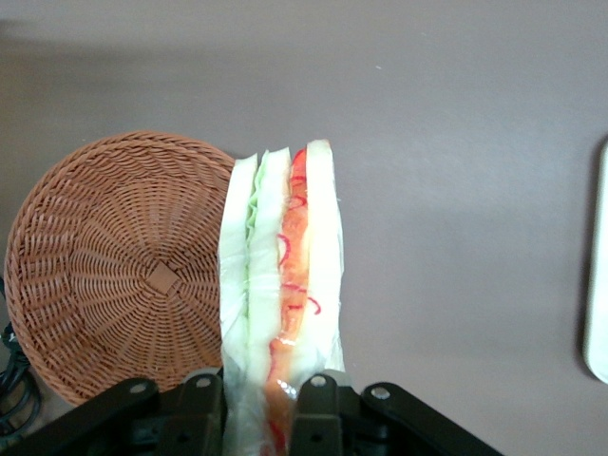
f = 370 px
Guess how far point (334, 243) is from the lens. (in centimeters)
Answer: approx. 14.7 cm
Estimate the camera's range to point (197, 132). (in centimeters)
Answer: approx. 39.2 cm
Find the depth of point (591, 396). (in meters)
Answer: approx. 0.389 m
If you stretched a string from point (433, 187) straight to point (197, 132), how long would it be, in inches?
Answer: approx. 10.1 in
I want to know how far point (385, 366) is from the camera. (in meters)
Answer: approx. 0.400 m
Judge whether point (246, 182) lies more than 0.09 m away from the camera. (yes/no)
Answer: yes
